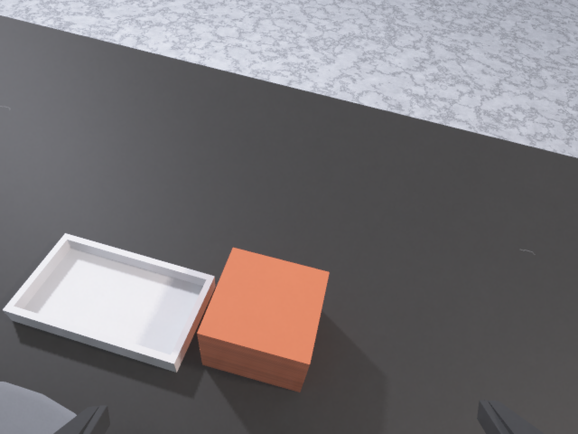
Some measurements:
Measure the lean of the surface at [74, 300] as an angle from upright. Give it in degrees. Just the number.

90

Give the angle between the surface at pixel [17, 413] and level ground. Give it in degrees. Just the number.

28

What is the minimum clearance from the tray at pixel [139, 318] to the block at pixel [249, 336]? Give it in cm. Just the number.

0.9

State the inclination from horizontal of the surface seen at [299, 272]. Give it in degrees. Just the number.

0

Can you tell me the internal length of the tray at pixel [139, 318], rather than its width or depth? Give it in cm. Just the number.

8.4

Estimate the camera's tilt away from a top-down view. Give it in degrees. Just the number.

41

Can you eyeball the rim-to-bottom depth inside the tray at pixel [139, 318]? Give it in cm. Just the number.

0.8

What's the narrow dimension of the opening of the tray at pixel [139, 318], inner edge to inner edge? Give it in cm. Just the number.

4.4

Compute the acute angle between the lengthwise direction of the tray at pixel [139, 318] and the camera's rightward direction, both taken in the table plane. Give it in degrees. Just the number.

15

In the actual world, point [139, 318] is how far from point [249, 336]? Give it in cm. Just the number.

7.1

